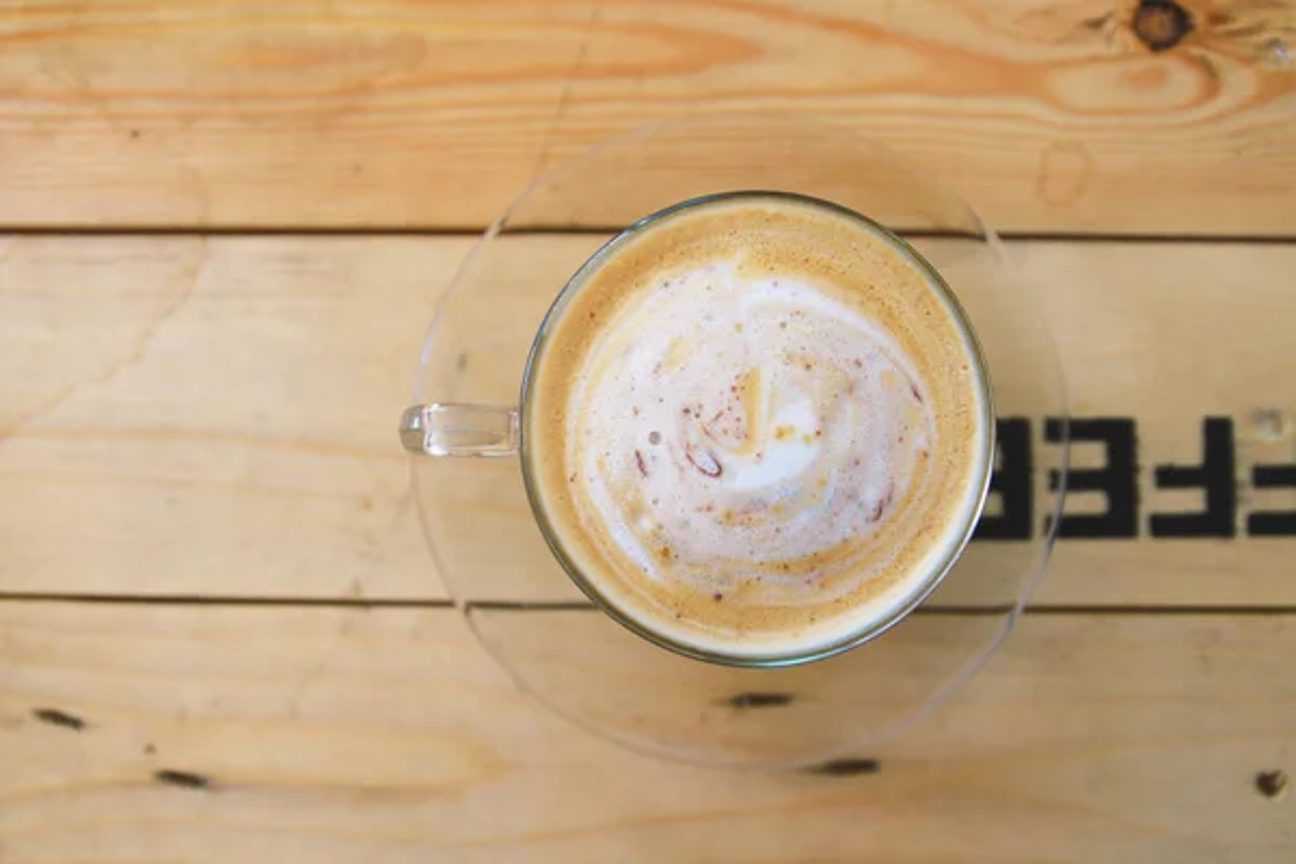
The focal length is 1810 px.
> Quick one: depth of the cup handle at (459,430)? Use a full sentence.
The depth of the cup handle at (459,430) is 36.4 cm.
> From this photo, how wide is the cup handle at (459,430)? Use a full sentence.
To fit around the cup handle at (459,430), the fingers should spread 1.0 cm.
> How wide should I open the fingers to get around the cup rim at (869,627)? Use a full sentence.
A grasp on the cup rim at (869,627) requires a jaw opening of about 9.5 cm.
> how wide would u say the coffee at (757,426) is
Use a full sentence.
The width across the coffee at (757,426) works out to 9.5 cm.
